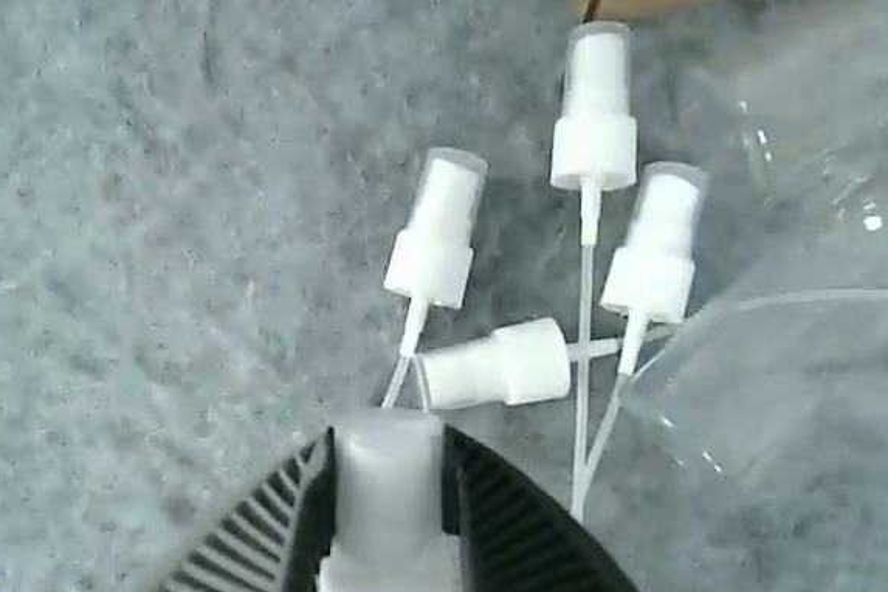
Let's figure out how wide the loose tops located at (x=499, y=364) is.
1.8 cm.
From the image, estimate how long the loose tops located at (x=499, y=364) really is.
3.8 cm.
How far apart are the spray tops located at (x=437, y=250) and the loose tops located at (x=499, y=364) in real space, point to point?
3.4 cm.
